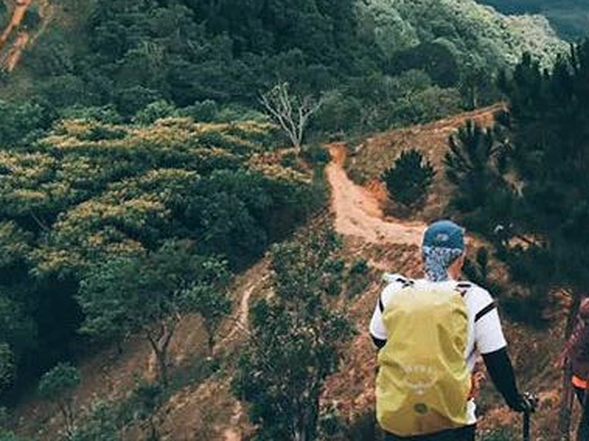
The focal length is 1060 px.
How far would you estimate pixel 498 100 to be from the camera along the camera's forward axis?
50618mm

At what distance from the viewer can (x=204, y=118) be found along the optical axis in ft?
206

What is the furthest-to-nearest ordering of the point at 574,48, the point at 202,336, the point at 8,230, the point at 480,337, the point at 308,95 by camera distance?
the point at 308,95, the point at 8,230, the point at 202,336, the point at 574,48, the point at 480,337

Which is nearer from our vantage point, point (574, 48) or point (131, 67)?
point (574, 48)

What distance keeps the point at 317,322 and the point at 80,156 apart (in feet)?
91.7

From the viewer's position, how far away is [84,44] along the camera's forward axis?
85.0m

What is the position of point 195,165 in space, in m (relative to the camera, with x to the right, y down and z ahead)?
(-4.33, -2.57, 51.31)

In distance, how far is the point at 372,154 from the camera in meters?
49.1

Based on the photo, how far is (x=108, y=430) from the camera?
29689 millimetres

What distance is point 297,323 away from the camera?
28901 millimetres

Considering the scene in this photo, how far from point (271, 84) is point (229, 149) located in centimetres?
2089

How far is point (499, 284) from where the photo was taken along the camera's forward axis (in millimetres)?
22162

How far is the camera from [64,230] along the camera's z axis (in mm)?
48896

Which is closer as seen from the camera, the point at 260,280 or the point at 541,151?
the point at 541,151

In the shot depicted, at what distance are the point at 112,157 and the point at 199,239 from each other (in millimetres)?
7701

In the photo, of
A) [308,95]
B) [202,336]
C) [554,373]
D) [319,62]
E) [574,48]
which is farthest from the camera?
[319,62]

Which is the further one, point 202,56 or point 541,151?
point 202,56

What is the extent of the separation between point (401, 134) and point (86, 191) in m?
14.6

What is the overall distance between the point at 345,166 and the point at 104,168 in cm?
1123

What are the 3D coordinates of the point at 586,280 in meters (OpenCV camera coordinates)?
(5.70, 1.20, 20.21)

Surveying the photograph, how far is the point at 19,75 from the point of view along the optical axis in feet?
268

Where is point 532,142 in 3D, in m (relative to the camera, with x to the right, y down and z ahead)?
(4.62, -1.54, 20.33)

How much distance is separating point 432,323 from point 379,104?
55358mm
